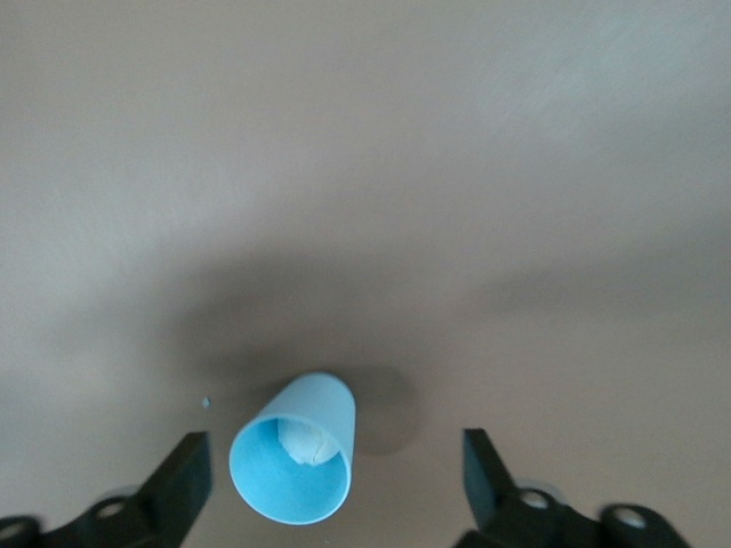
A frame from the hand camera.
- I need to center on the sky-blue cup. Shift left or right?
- left
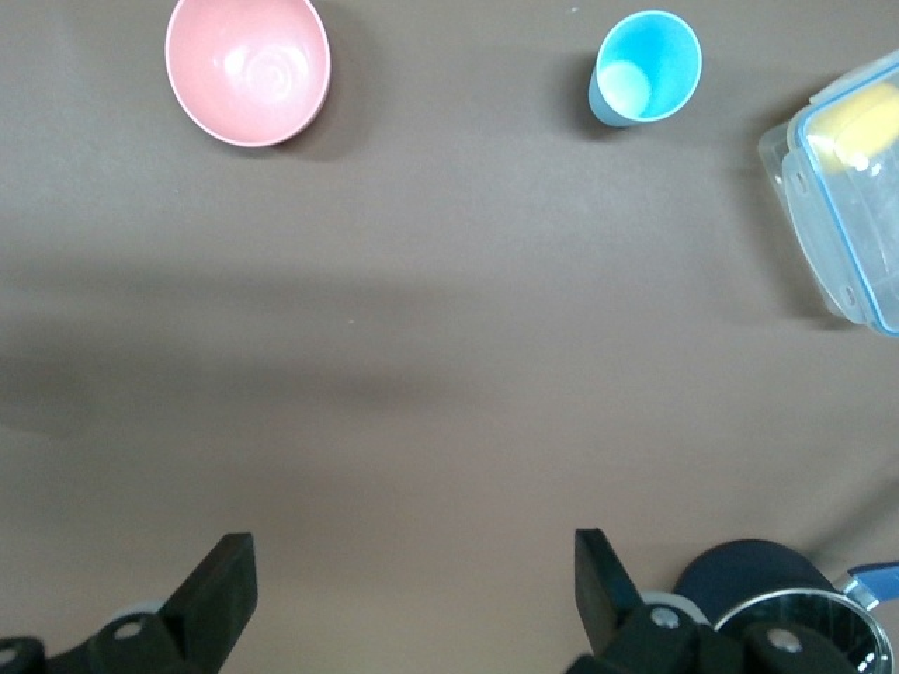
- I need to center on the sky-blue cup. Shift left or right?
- right
